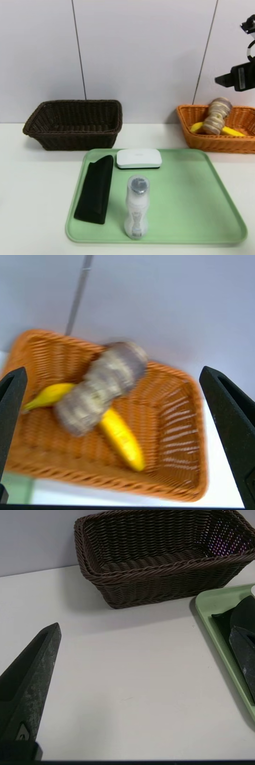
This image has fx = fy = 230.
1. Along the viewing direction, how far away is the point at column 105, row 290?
Its depth is about 10.6 inches.
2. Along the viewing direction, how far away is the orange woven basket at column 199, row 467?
Its depth is about 12.8 inches.
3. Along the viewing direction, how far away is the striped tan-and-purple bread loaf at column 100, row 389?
Its depth is about 12.0 inches.
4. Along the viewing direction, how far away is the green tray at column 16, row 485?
Its depth is about 11.5 inches.
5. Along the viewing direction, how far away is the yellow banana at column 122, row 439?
Its depth is about 13.2 inches.
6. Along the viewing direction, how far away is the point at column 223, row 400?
Its depth is about 4.1 inches.
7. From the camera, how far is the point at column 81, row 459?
About 13.1 inches.
